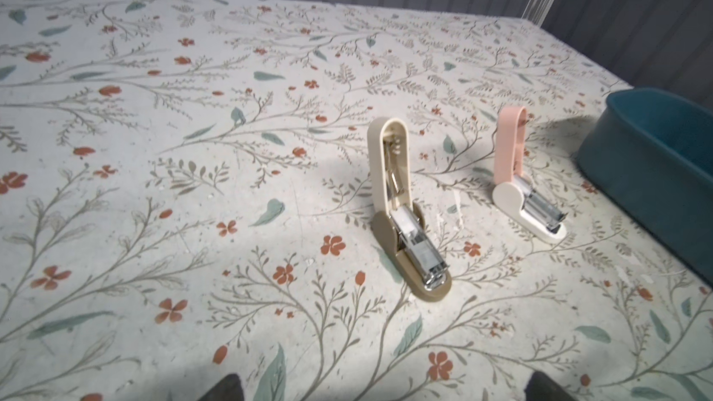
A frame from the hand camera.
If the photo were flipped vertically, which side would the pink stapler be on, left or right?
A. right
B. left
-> A. right
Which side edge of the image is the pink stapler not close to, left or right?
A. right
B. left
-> B. left
